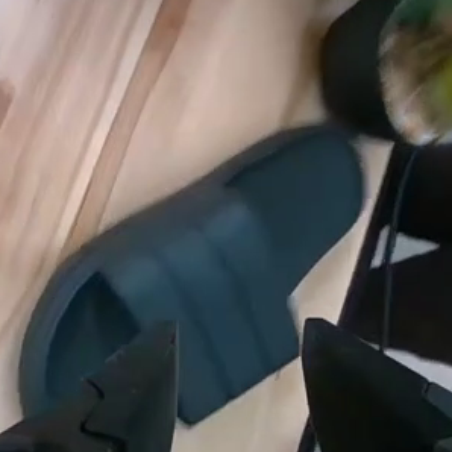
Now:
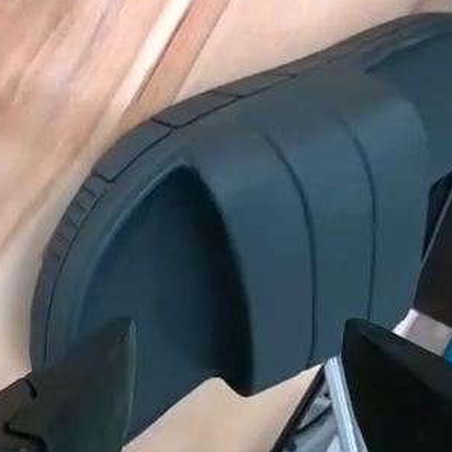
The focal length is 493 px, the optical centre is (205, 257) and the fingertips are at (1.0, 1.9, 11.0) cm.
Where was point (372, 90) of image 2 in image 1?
[218, 200]
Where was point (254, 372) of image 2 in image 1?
[186, 408]
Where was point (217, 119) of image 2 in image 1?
[117, 238]
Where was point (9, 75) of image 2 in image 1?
out of view
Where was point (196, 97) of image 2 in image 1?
[109, 227]
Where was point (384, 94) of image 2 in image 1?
[224, 202]
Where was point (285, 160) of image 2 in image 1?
[161, 257]
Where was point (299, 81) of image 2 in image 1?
[169, 203]
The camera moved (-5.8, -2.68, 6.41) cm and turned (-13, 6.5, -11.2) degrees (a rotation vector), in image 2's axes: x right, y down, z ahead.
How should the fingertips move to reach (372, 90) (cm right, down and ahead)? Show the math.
In image 1: (218, 200)
Lens distortion: small
With the camera's turn undone = (218, 200) rotated by (13, -6.5, 11.2) degrees = (184, 80)
Parallax in x = 184 − 372 = -188 px
Pixels from centre = 184 − 205 = -21 px
Depth = (focal length × move right − pixels from centre × move ahead) / parallax = (493 × (-5.8) − (-21) × 6.41) / (-188) = (-2859.4 − (-134.61)) / (-188) = -2724.79 / (-188) = 14.5 cm
Right of the camera = (x − centre x) × depth / focal length = (372 − 205) × 14.5 / 493 = 4.9 cm
Down from the camera = (y − centre y) × depth / focal length = (90 − 257) × 14.5 / 493 = -4.9 cm
From the fingertips = (right, down, depth) − fingertips = (4.9, -4.9, 14.5) − (1.0, 1.9, 11.0) = (3.9, -6.8, 3.5) cm
Is that point where the fingertips would close? no
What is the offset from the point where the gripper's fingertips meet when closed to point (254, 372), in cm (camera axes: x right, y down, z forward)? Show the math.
In image 1: (186, 408)
Lens distortion: small
With the camera's turn undone = (186, 408) rotated by (13, -6.5, 11.2) degrees = (114, 282)
Parallax in x = 114 − 254 = -140 px
Pixels from centre = 114 − 205 = -91 px
Depth = (focal length × move right − pixels from centre × move ahead) / parallax = (493 × (-5.8) − (-91) × 6.41) / (-140) = (-2859.4 − (-583.31)) / (-140) = -2276.09 / (-140) = 16.3 cm
Right of the camera = (x − centre x) × depth / focal length = (254 − 205) × 16.3 / 493 = 1.6 cm
Down from the camera = (y − centre y) × depth / focal length = (372 − 257) × 16.3 / 493 = 3.8 cm
From the fingertips = (right, down, depth) − fingertips = (1.6, 3.8, 16.3) − (1.0, 1.9, 11.0) = (0.6, 1.9, 5.3) cm
Is that point where the fingertips would close? no
